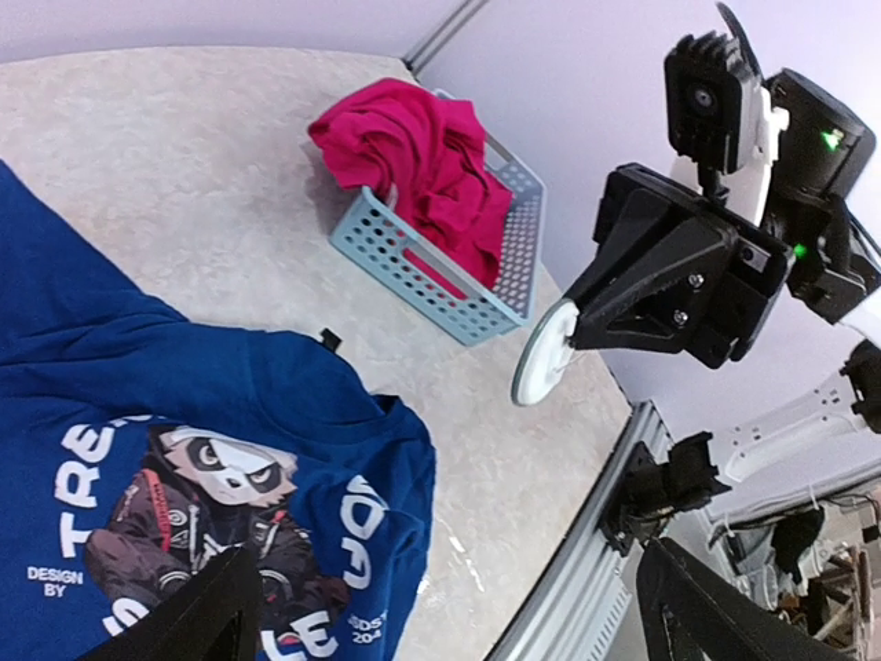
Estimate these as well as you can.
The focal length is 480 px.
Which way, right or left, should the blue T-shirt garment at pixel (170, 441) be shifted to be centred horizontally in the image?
Right.

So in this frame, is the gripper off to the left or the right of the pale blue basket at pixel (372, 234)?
Right.

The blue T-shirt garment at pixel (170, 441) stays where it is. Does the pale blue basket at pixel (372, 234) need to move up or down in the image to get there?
Down.

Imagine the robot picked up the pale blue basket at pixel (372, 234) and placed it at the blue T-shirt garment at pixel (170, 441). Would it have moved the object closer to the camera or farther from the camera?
Closer.

